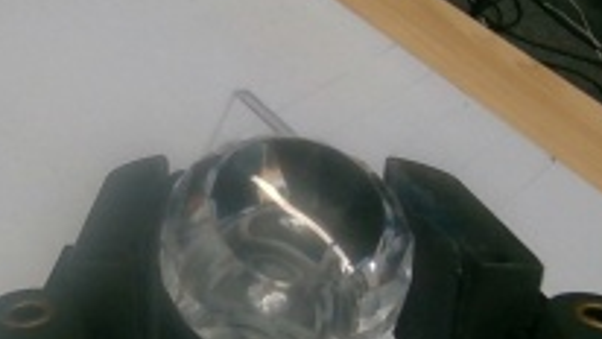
Is the point at (501, 100) or the point at (112, 296) the nearer one?
point at (112, 296)
The point at (305, 121) nearer to the lens than the point at (36, 214)? True or false?
False
Looking at this photo, what's the depth of the point at (556, 62)? (Unit: inches) Leave out the unit.
66.5
Please report the distance between the lens and the point at (387, 71). (Unit: inches) Leave out the unit.
16.0
Camera distance of the point at (425, 16)? (Unit: inches) Leave out the unit.
19.1
Based on this photo, what's the distance between the point at (112, 296) and the point at (556, 62)? (Unit: inches) Leave out the unit.
69.6
How far is the point at (387, 71) away from the point at (501, 100)? (Unit: inches) Leave out the unit.
3.4
